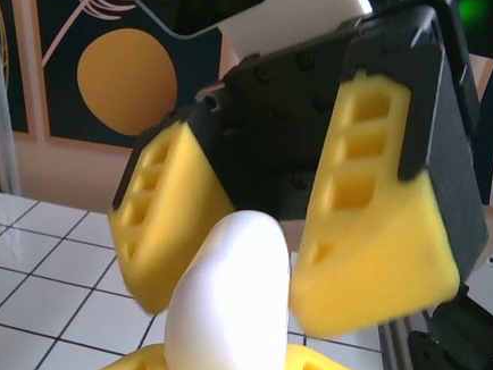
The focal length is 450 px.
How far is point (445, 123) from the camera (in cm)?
10.3
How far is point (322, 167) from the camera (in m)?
0.108
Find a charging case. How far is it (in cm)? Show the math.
Pixel: (226, 355)
Edge pixels: (163, 342), (286, 348)
Size in pixels = sqrt((286 - 163)^2 + (348 - 342)^2) = 123 px
True size ≈ 2.1 cm
Distance = focal length * true size / size in pixels = 450 * 2.1 / 123 = 7.7 cm
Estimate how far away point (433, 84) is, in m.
0.101
